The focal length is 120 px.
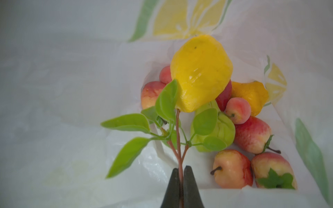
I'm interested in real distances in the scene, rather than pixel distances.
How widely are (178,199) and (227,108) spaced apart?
0.172m

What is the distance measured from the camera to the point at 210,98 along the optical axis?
0.364 ft

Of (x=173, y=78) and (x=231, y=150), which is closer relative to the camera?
(x=173, y=78)

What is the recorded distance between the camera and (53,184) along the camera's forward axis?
14.9cm

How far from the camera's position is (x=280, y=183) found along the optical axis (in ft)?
0.506

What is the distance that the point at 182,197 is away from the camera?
7.0 cm

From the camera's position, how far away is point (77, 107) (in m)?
0.191

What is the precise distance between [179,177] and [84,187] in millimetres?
153

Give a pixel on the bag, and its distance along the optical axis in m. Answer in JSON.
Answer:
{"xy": [54, 90], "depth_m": 0.197}

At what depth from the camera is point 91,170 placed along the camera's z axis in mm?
165

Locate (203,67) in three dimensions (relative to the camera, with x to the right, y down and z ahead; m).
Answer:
(0.030, -0.030, 0.100)

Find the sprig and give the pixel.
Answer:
[177,144]

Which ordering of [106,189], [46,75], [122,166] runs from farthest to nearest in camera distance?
1. [46,75]
2. [106,189]
3. [122,166]

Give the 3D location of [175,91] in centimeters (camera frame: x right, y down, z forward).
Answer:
(0.6, -1.3, 10.7)

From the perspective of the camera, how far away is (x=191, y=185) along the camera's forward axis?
0.071m

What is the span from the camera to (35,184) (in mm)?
145

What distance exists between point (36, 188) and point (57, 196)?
0.025m

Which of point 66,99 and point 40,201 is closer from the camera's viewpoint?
point 40,201

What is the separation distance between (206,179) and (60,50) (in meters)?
0.364

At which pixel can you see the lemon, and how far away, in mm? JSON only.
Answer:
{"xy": [200, 72], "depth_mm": 100}
